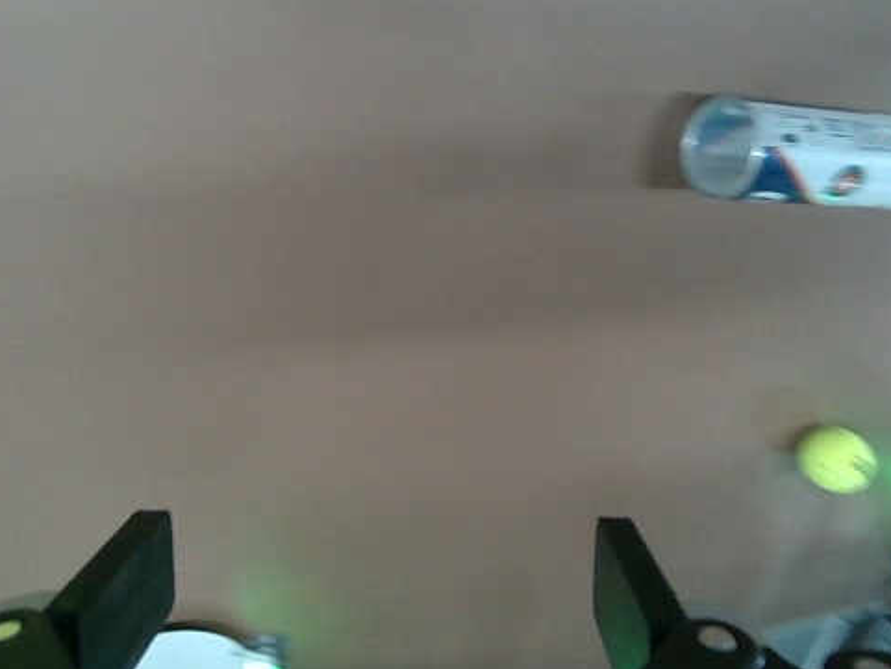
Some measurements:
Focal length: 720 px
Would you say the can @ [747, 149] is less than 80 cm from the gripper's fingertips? yep
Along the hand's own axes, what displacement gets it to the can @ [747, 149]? 23.0 cm to the right, 12.7 cm up, 34.4 cm forward
